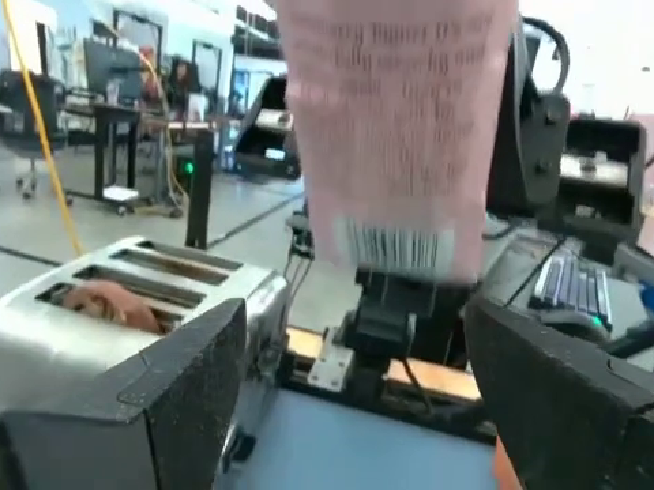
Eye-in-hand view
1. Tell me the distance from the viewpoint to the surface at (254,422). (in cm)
47.6 centimeters
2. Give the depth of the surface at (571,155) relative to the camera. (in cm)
20.2 centimeters
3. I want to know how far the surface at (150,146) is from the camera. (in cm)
413.7 centimeters
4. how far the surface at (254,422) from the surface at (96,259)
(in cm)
25.0 centimeters
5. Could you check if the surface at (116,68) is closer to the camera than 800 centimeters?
yes
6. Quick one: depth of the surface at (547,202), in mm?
177 millimeters
